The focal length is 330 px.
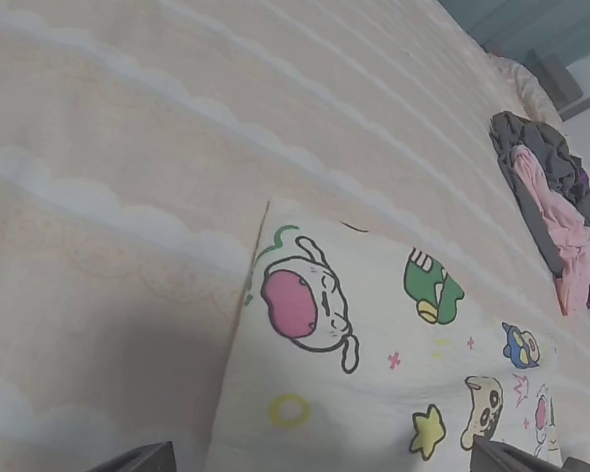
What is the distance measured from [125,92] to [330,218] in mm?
120

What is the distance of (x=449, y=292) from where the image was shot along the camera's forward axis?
0.161m

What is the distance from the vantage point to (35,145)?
0.355 feet

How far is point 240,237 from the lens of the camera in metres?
0.141

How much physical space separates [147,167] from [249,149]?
5.5 cm

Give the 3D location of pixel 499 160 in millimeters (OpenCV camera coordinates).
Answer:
(310, -126, 446)

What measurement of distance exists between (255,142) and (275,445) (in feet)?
0.470

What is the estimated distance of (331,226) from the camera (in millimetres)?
141

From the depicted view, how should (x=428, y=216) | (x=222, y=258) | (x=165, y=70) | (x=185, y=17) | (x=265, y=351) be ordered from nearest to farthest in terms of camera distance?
(x=265, y=351)
(x=222, y=258)
(x=165, y=70)
(x=185, y=17)
(x=428, y=216)

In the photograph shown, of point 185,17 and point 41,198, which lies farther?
point 185,17

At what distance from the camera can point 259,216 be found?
152mm

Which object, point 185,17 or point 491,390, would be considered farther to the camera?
point 185,17

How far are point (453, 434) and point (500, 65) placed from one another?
140.3cm

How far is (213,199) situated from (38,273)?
0.075 m

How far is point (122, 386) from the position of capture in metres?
0.091

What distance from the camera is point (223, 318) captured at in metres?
0.121

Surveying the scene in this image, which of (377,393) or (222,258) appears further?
(222,258)

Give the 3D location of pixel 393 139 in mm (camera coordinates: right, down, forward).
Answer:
(80, -82, 261)

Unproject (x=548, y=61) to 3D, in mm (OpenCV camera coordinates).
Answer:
(1220, -926, 1267)

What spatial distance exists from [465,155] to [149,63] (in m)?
0.339

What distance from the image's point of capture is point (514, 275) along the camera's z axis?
31.1cm

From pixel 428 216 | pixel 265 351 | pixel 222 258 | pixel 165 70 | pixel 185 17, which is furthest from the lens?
pixel 428 216

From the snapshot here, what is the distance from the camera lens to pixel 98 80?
0.445ft
